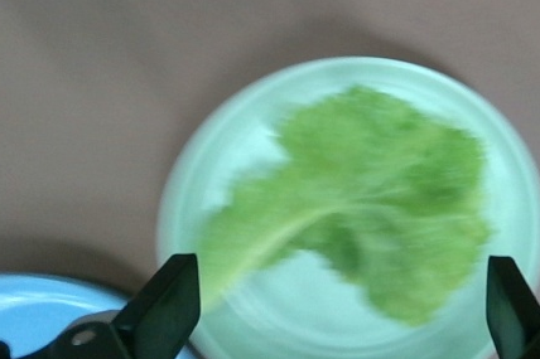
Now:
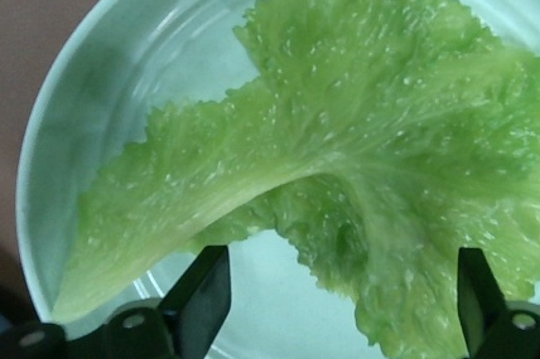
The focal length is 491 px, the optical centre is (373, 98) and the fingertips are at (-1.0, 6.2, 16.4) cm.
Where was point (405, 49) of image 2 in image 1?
[372, 134]
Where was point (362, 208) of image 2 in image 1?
[360, 230]
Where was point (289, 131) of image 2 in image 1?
[311, 191]
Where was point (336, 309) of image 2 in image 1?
[350, 293]
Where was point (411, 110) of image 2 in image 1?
[381, 169]
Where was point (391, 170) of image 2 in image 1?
[374, 206]
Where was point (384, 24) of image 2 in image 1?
[358, 121]
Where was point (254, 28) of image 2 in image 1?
[286, 134]
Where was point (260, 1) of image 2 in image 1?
[287, 118]
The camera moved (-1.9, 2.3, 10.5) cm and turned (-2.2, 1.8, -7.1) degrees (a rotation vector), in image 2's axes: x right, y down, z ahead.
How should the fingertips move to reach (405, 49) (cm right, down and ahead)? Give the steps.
Same point in image 1: (372, 134)
Lens distortion: small
Corrected for the turn = (372, 134) rotated by (2.2, -1.8, 7.1) degrees = (353, 114)
Parallax in y = 114 - 49 = 65 px
Pixels from centre = 114 - 98 = 16 px
Depth = (focal length · move down - pixels from centre · move ahead) / parallax = (491 · 2.3 - 16 · 10.5) / 65 = (1129.3 - 168) / 65 = 961.3 / 65 = 14.8 cm
Right of the camera = (x - centre x) · depth / focal length = (405 - 373) · 14.8 / 491 = 1.0 cm
Down from the camera = (y - centre y) · depth / focal length = (49 - 98) · 14.8 / 491 = -1.5 cm
Offset = (right, down, depth) - fingertips = (1.0, -1.5, 14.8) - (-1.0, 6.2, 16.4) = (2.0, -7.7, -1.6) cm
Between the fingers? no
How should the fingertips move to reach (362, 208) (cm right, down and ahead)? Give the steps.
Same point in image 1: (360, 230)
Lens distortion: small
Corrected for the turn = (360, 230) rotated by (2.2, -1.8, 7.1) degrees = (330, 207)
Parallax in x = 330 - 362 = -32 px
Pixels from centre = 330 - 373 = -43 px
Depth = (focal length · move right - pixels from centre · move ahead) / parallax = (491 · (-1.9) - (-43) · 10.5) / (-32) = (-932.9 - (-451.5)) / (-32) = -481.4 / (-32) = 15.0 cm
Right of the camera = (x - centre x) · depth / focal length = (362 - 373) · 15.0 / 491 = -0.3 cm
Down from the camera = (y - centre y) · depth / focal length = (208 - 98) · 15.0 / 491 = 3.4 cm
Offset = (right, down, depth) - fingertips = (-0.3, 3.4, 15.0) - (-1.0, 6.2, 16.4) = (0.7, -2.8, -1.4) cm
Between the fingers? no
